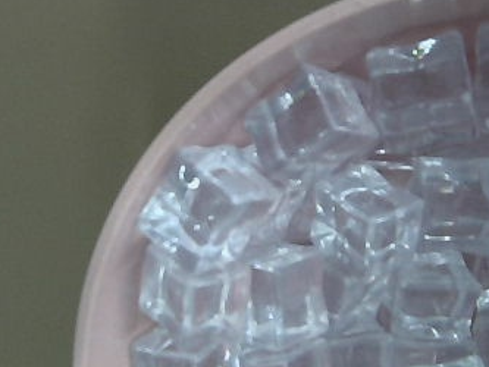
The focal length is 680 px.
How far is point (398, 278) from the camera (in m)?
0.191
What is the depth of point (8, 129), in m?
0.270
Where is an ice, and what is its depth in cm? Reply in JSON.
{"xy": [423, 103], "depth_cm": 17.1}
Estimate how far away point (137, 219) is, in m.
0.162
